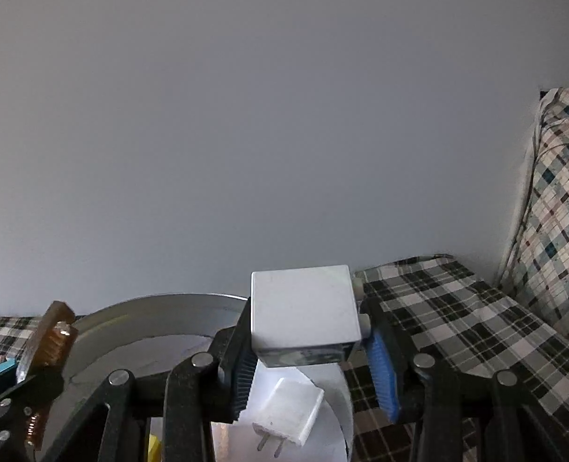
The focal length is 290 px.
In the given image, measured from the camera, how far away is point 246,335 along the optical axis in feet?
0.301

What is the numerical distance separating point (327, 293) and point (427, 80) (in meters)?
0.342

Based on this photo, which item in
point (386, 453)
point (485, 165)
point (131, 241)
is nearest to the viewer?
point (386, 453)

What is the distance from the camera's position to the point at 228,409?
6.5 centimetres

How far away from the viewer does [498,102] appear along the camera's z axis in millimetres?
322

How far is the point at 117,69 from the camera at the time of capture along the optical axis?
247mm

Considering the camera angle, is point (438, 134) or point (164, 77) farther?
point (438, 134)

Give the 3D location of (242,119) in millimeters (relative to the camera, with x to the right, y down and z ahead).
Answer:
(-47, -119, 292)

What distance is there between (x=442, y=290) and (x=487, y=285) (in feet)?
0.216

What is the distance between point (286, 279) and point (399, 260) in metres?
0.325

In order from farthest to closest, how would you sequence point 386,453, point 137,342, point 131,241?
1. point 131,241
2. point 137,342
3. point 386,453

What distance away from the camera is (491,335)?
220 mm

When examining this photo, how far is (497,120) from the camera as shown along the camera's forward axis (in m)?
0.332

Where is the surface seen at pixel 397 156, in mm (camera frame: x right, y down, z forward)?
(140, -94, 331)

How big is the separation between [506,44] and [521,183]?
248mm

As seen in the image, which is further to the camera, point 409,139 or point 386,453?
point 409,139

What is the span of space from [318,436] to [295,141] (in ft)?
0.924

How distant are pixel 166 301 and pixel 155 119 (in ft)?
0.627

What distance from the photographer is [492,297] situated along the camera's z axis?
27.5 cm

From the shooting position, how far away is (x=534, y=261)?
35.0cm

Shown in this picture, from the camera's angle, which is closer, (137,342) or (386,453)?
(386,453)

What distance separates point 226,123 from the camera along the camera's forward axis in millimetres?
291

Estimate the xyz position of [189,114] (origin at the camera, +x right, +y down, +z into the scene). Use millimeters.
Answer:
(-105, -125, 281)
